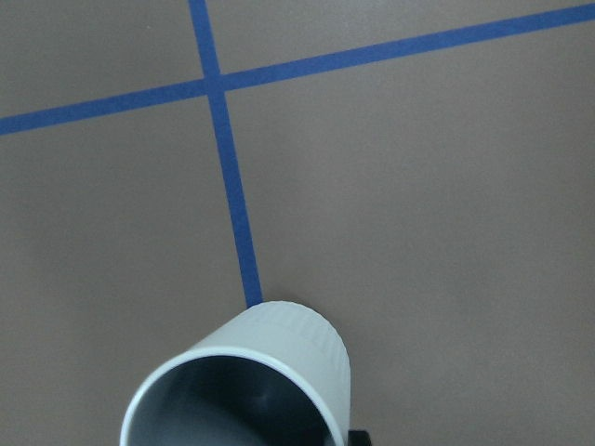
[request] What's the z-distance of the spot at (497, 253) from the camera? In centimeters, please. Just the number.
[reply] 24.8
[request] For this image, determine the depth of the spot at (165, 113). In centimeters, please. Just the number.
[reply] 25.1
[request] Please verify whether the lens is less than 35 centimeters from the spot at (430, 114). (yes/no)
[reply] Yes.
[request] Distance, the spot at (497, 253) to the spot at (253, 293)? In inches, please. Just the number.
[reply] 5.6
